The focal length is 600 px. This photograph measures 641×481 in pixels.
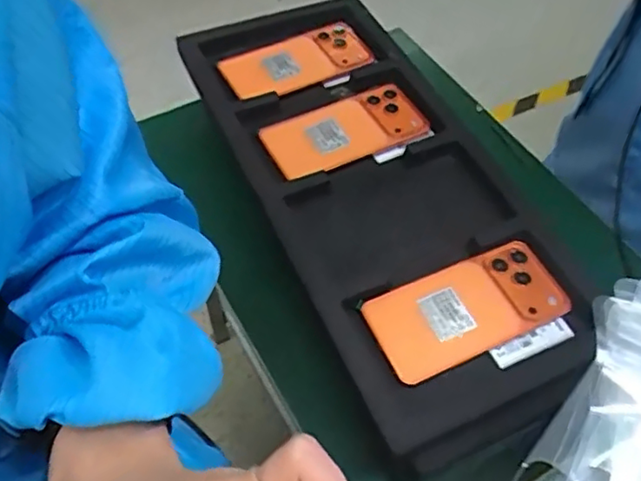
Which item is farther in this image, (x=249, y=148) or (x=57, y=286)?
(x=249, y=148)

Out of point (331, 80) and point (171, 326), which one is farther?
point (331, 80)

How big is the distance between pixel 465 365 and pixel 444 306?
0.160ft

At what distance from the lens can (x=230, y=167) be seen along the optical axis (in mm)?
571

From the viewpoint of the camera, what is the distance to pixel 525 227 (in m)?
0.522

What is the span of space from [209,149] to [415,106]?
215mm

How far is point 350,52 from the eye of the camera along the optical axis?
65.3 cm

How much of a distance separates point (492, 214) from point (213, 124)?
27.7 centimetres

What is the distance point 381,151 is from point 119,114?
0.316 metres

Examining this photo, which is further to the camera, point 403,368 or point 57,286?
point 403,368

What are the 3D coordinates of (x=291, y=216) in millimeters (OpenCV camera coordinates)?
(-25, -21, 519)

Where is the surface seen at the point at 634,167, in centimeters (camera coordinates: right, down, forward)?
(35.4, -8.3, 67.9)

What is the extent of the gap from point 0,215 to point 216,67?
1.476 feet

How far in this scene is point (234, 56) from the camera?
0.623 m

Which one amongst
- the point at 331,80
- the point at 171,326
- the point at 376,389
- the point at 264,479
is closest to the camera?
the point at 264,479

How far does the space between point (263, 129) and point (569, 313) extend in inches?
12.49

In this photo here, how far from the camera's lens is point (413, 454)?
0.436 m

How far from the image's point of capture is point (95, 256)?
0.297 meters

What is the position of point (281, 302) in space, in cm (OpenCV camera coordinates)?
(-3.7, 5.9, 58.3)

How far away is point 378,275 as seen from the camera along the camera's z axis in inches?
19.35

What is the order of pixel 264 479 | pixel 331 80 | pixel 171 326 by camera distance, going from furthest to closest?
pixel 331 80, pixel 171 326, pixel 264 479

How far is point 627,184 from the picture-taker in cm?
70.0

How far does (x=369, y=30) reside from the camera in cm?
65.7
